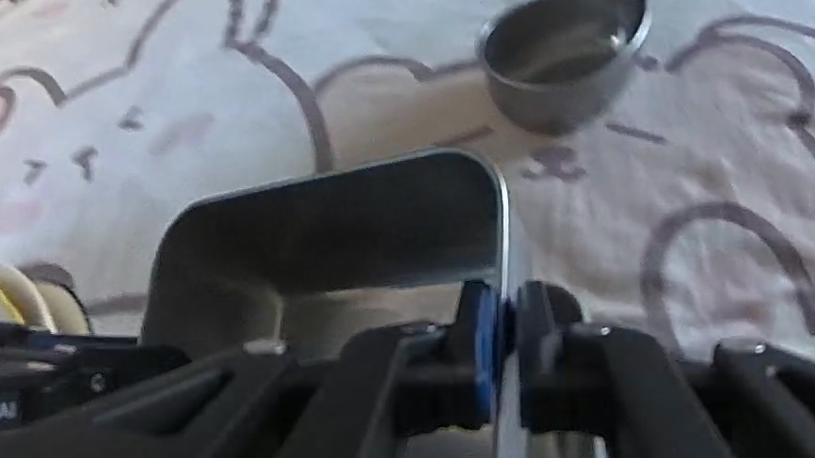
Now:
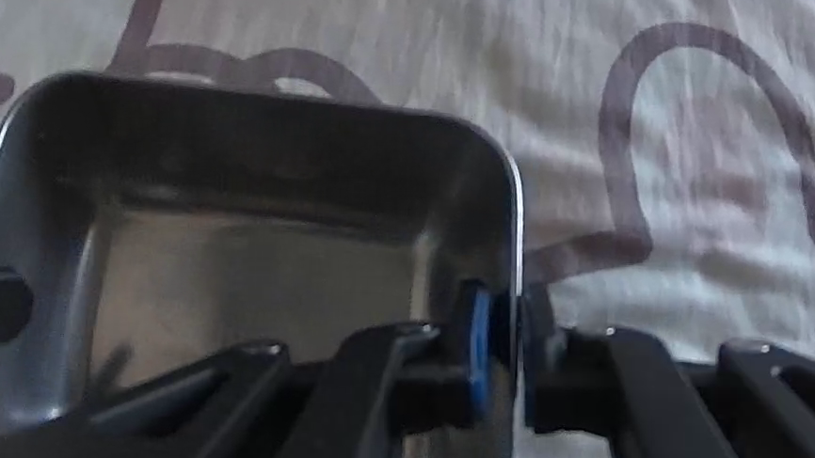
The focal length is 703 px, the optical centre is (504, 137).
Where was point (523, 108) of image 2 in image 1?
[587, 284]
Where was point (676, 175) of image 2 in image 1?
[699, 309]
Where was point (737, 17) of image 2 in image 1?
[737, 189]
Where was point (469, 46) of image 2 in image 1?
[545, 250]
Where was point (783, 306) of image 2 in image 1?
hidden
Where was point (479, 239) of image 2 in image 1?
hidden
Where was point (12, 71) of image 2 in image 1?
hidden
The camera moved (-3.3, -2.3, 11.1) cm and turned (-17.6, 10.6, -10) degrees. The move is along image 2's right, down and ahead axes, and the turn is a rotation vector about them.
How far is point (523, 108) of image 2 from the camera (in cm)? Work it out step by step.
Same point in image 1: (587, 284)
Lens distortion: small
Corrected for the turn = (587, 284) rotated by (17.6, -10.6, 10) degrees = (448, 67)
Disparity in x = 448 - 523 = -75 px
Pixels from centre = 448 - 504 = -56 px
Depth = (focal length * move right - pixels from centre * move ahead) / disparity = (703 * (-3.3) - (-56) * 11.1) / (-75) = (-2319.9 - (-621.6)) / (-75) = -1698.3 / (-75) = 22.6 cm
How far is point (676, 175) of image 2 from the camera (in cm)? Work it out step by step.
Same point in image 1: (699, 309)
Lens distortion: too large to triangulate
Depth ≈ 23.3 cm
